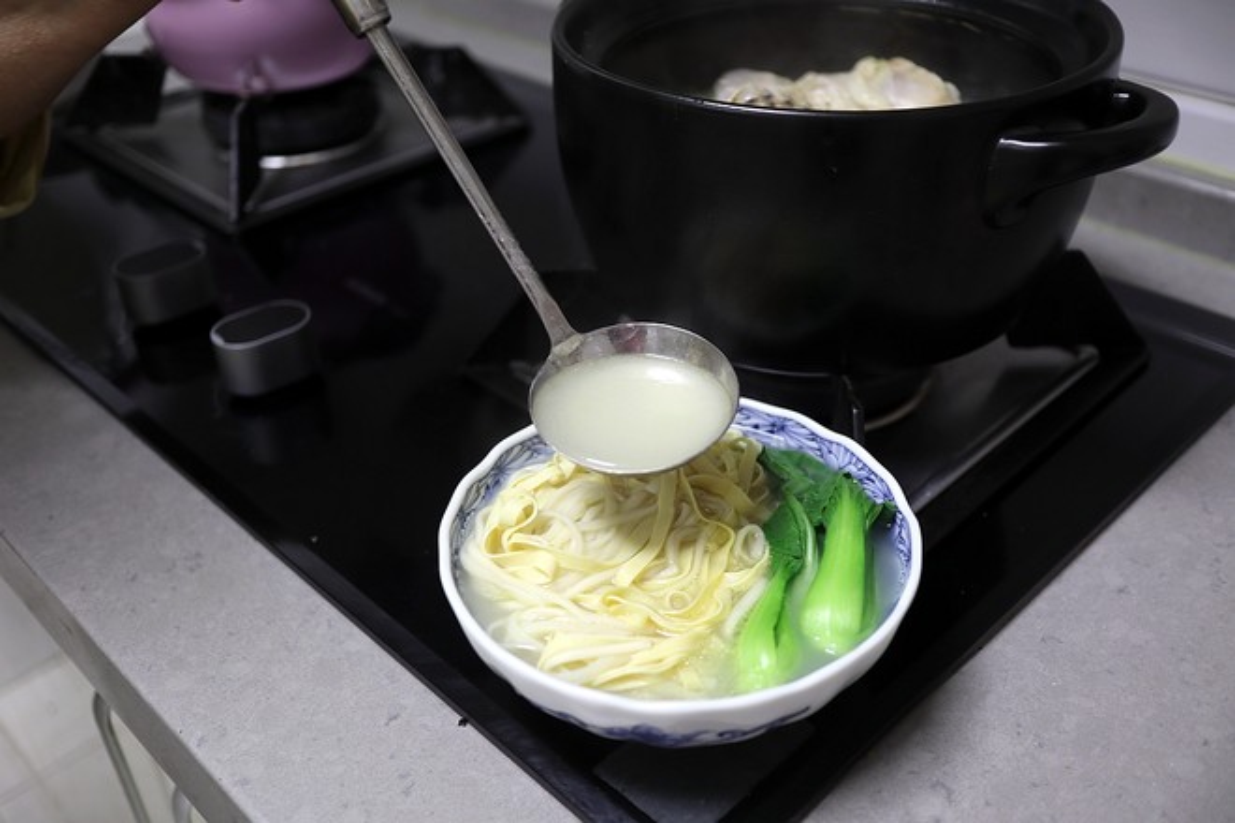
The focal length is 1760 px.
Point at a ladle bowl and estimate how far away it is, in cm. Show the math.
Position in the image: (633, 397)
Edges: (528, 404), (738, 391)
Apparent span = sqrt((738 - 528)**2 + (404 - 391)**2) = 210 px
True span ~ 9.0 cm
Distance = focal length * true span / apparent span = 1760 * 9.0 / 210 = 75.4 cm
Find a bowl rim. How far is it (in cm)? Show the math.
Position in the image: (685, 704)
Edges: (453, 610), (914, 595)
Apparent span = sqrt((914 - 453)**2 + (610 - 595)**2) = 461 px
True span ~ 16.3 cm
Distance = focal length * true span / apparent span = 1760 * 16.3 / 461 = 62.2 cm
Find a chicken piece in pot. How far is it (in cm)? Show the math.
Position in the image: (841, 88)
Edges: (713, 88), (955, 86)
Apparent span = sqrt((955 - 713)**2 + (88 - 86)**2) = 242 px
True span ~ 11.9 cm
Distance = focal length * true span / apparent span = 1760 * 11.9 / 242 = 86.5 cm
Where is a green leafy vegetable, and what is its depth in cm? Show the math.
Position in the image: (811, 569)
Edges: (783, 681), (831, 468)
Apparent span = sqrt((831 - 783)**2 + (681 - 468)**2) = 218 px
True span ~ 8.6 cm
Distance = focal length * true span / apparent span = 1760 * 8.6 / 218 = 69.4 cm
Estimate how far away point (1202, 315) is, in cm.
93.8
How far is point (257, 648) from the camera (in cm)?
74.5
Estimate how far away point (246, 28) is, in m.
1.099
